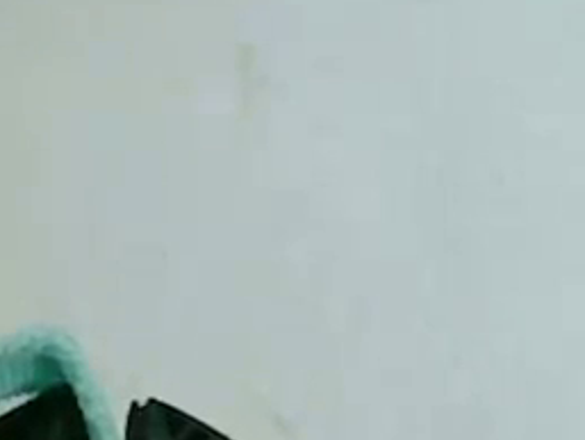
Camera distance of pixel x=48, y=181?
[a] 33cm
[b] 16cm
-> a
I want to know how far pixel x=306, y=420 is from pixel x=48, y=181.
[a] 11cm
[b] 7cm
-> a
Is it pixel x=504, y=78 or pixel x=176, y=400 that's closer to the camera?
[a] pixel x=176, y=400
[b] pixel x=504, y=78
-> a
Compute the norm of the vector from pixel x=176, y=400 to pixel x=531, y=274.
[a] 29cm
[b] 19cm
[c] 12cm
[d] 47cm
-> c
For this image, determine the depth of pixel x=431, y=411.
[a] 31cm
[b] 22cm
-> a
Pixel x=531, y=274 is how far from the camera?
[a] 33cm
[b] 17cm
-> a
